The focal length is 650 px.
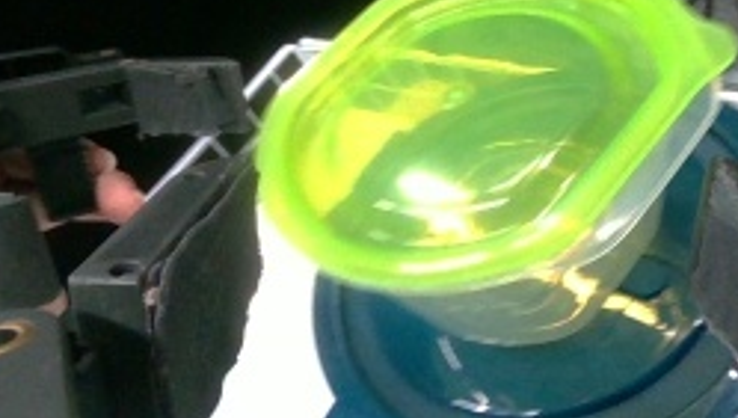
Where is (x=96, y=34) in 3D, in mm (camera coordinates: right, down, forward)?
(-474, -307, 1138)

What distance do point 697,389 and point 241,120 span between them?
0.151 m

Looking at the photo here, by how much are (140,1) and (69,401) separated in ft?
4.056

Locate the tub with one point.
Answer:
(496,131)

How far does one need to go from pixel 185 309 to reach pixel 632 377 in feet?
0.386

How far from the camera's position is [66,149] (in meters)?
0.216

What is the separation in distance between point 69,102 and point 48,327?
0.515 feet

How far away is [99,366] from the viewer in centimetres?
7.4

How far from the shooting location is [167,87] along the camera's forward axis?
209 millimetres

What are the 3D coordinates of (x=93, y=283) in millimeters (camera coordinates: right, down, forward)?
(-29, 8, 72)

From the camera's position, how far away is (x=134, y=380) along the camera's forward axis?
75mm

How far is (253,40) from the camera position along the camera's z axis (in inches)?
53.21

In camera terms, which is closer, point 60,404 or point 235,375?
point 60,404

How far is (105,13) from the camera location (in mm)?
1133

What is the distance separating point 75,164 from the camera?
0.718ft

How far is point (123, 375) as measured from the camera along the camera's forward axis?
0.245ft
